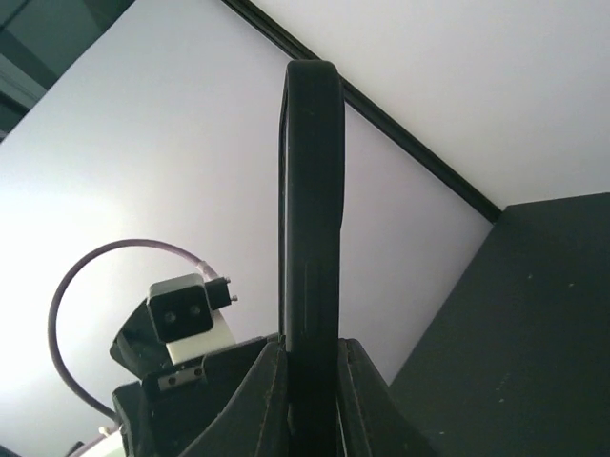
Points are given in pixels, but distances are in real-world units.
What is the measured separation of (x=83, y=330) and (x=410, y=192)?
77.1cm

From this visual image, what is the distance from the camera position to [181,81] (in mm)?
799

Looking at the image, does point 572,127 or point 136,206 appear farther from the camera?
point 136,206

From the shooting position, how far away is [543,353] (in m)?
0.53

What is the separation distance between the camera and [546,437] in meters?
0.45

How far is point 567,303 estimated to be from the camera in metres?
0.55

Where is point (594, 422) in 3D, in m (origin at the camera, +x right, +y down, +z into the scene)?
(0.331, 0.218, 0.417)

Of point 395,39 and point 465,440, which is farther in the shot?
point 395,39

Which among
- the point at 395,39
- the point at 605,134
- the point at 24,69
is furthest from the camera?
the point at 24,69

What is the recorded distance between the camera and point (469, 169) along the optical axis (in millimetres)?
835

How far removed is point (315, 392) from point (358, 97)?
33.13 inches

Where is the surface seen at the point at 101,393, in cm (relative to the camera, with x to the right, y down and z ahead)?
(-41.1, 33.8, 75.9)

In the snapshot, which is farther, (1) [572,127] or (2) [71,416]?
(2) [71,416]

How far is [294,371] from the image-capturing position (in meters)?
0.08

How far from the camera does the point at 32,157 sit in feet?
2.46

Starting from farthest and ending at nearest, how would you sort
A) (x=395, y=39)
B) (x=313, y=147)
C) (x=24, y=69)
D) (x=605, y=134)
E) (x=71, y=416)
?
(x=24, y=69) → (x=71, y=416) → (x=395, y=39) → (x=605, y=134) → (x=313, y=147)

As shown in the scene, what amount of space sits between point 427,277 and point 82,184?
0.79m

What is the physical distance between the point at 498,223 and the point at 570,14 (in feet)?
1.62

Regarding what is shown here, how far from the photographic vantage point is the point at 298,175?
77 mm

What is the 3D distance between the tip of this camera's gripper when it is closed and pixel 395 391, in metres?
0.76

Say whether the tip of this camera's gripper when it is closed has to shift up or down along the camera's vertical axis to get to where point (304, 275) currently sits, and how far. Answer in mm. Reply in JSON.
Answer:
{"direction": "up", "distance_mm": 24}

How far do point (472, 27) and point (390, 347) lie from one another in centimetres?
65.7

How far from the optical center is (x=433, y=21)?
0.55 meters

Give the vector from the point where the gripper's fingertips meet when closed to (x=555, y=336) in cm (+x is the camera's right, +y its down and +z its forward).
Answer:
(36.0, 12.0, 43.1)

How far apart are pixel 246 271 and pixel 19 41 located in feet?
7.76

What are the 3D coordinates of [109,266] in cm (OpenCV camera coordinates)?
(-39.7, 7.6, 76.7)

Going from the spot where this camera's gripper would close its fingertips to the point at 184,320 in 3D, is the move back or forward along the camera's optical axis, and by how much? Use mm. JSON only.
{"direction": "forward", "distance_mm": 154}
